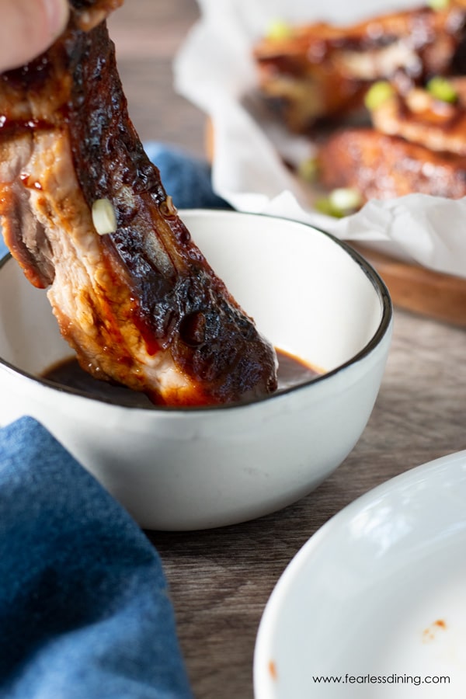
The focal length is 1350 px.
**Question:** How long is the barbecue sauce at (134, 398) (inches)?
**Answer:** 3.2 in.

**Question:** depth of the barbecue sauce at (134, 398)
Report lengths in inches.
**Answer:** 15.0 in.

